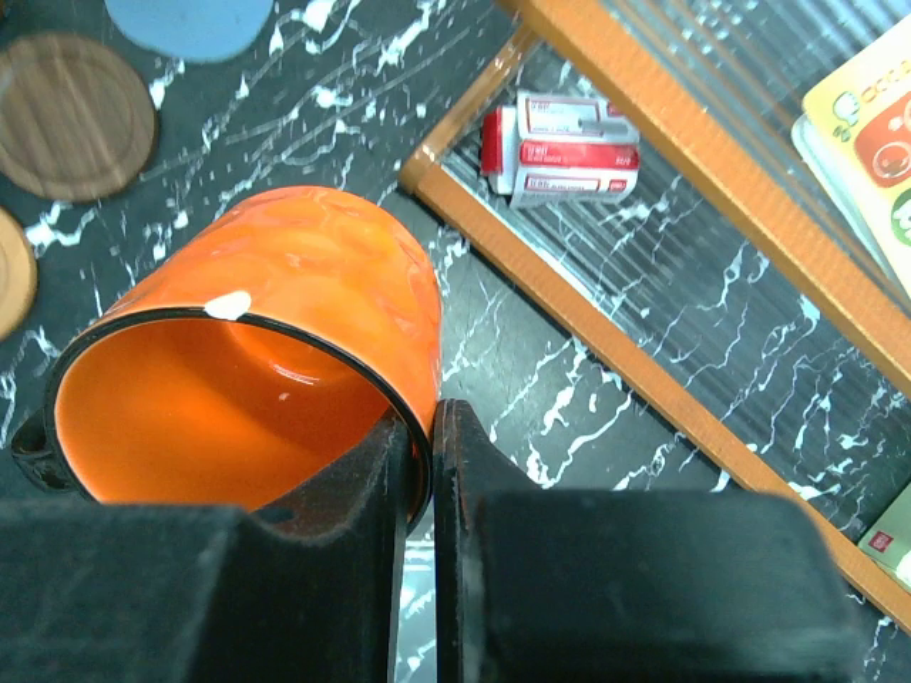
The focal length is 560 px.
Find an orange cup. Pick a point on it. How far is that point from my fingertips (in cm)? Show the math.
Where the fingertips would meet: pixel (426, 410), depth ≈ 14.9 cm
Orange cup: pixel (248, 363), depth ≈ 18.9 cm
Ahead = object depth - fingertip depth = 18.9 - 14.9 = 4.0 cm
Right of the fingertips ≈ -6.2 cm
Down from the fingertips ≈ -1.1 cm
Distance = sqrt(ahead^2 + right^2 + down^2) = sqrt(4.0^2 + (-6.2)^2 + (-1.1)^2) = 7.5 cm
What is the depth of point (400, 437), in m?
0.114
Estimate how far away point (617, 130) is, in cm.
31.4
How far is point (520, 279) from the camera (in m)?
0.324
